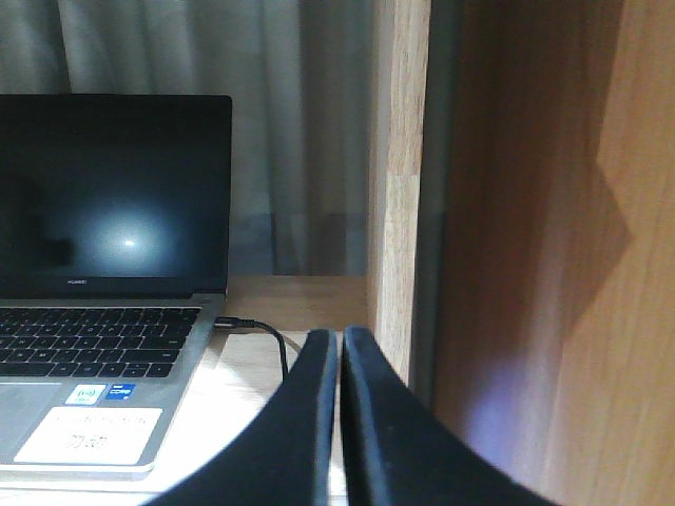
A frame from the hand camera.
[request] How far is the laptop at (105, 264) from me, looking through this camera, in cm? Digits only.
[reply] 53.4
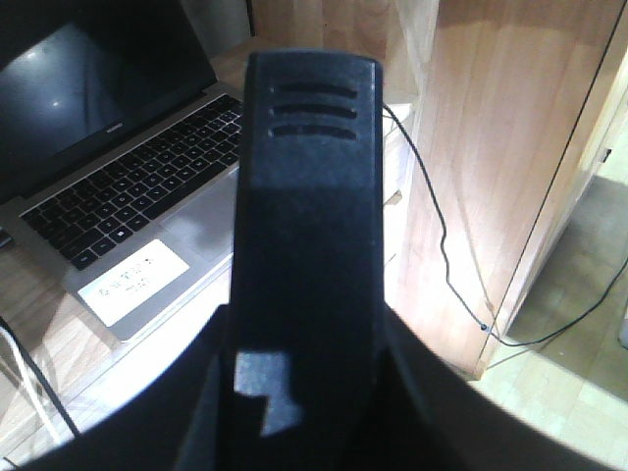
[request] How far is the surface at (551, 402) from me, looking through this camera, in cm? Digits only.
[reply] 112.8
